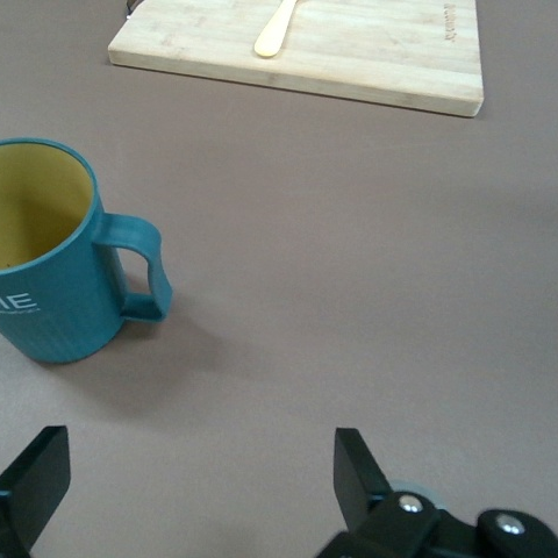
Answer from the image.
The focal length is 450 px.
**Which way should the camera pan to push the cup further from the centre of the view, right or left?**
right

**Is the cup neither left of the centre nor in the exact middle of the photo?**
no

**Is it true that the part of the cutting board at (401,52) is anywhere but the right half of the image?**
no

